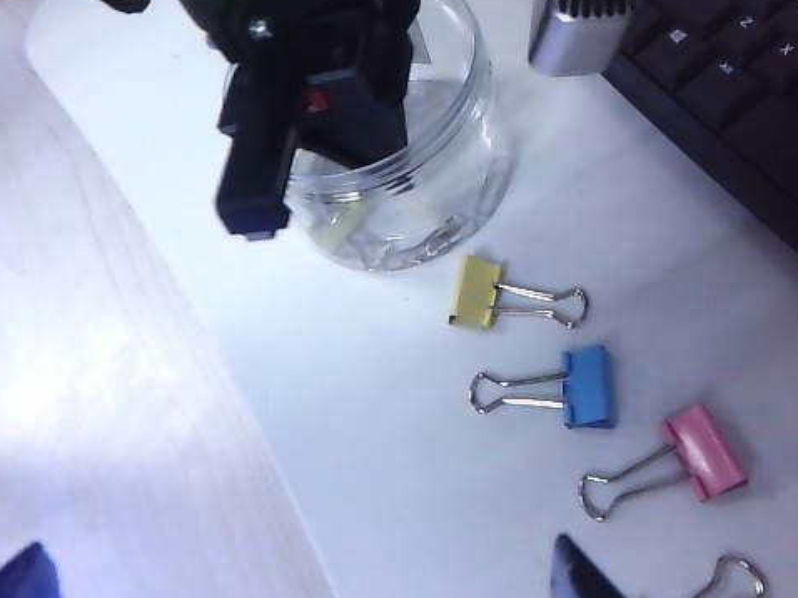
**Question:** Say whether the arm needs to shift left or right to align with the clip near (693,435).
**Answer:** right

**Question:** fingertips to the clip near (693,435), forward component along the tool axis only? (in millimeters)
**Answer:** 111 millimeters

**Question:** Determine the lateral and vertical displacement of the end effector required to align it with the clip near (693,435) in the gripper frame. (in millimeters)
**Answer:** 104 millimeters to the right, 89 millimeters down

